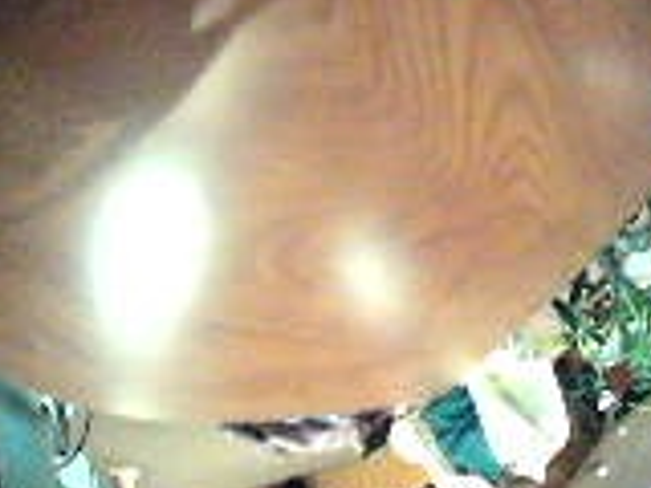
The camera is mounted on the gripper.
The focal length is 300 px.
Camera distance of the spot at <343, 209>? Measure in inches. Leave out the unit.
5.1

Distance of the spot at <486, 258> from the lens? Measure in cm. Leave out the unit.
19.0

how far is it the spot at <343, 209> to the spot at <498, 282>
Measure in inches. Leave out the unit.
6.7

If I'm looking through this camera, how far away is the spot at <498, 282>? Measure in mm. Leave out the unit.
223

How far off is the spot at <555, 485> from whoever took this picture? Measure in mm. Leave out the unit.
3112

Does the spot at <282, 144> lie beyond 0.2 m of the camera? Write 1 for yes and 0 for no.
0

